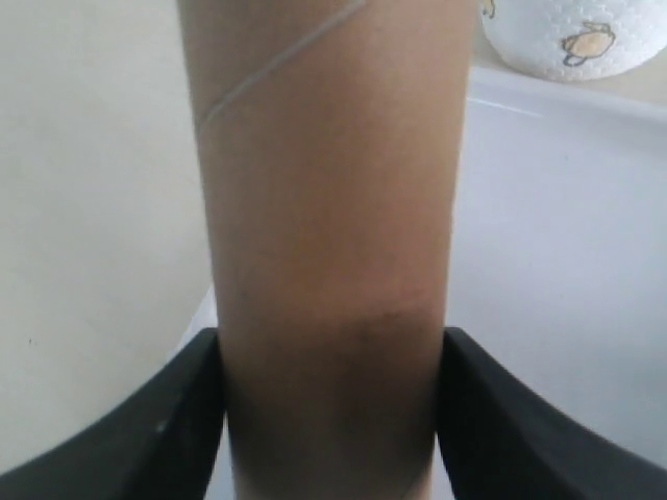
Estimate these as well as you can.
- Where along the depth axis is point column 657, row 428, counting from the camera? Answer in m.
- 0.170 m.
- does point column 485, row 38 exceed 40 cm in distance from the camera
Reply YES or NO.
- NO.
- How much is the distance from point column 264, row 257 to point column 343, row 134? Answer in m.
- 0.024 m.
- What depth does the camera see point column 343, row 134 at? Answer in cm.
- 7.4 cm.
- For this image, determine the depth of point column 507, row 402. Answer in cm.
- 8.4 cm.
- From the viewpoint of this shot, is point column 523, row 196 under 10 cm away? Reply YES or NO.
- NO.
